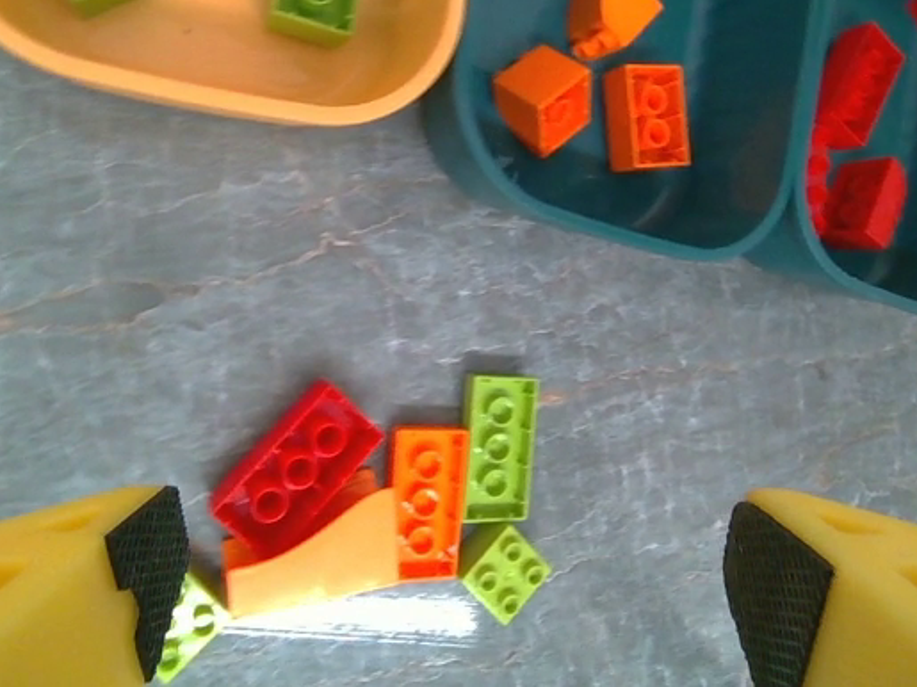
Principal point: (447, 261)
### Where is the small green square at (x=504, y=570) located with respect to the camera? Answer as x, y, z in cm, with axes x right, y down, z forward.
(2.5, 13.5, 30.4)

